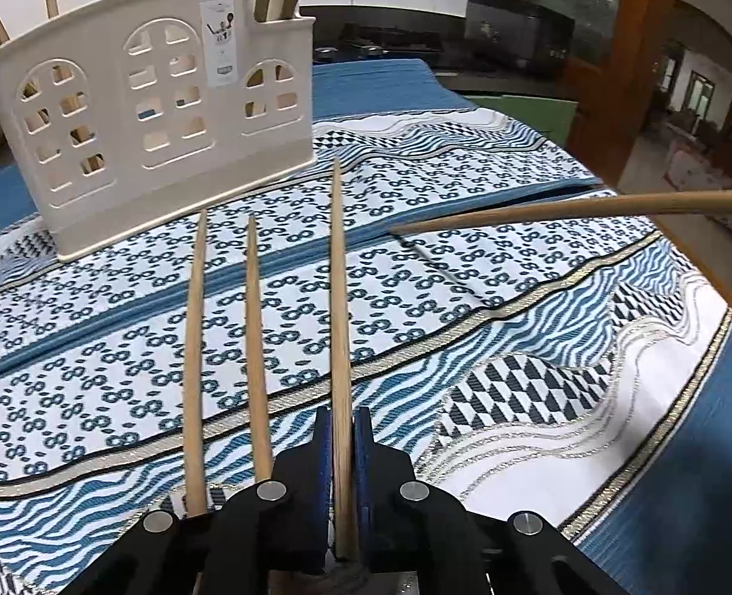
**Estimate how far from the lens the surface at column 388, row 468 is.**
87 mm

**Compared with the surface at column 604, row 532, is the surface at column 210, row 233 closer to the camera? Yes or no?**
No

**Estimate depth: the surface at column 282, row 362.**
142 mm

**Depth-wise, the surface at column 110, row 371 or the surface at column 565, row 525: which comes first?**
The surface at column 565, row 525

